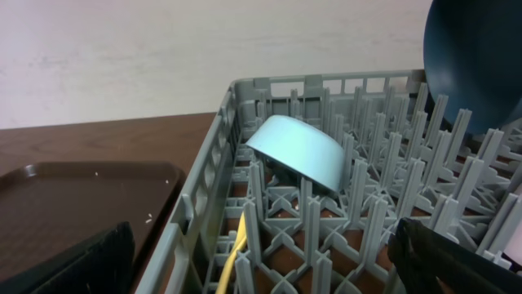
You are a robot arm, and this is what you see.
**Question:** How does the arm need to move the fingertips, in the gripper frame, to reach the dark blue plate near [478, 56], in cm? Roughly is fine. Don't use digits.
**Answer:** thirty centimetres to the right, three centimetres up and thirty-one centimetres forward

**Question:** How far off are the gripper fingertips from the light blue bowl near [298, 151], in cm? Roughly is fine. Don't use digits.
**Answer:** seventeen centimetres

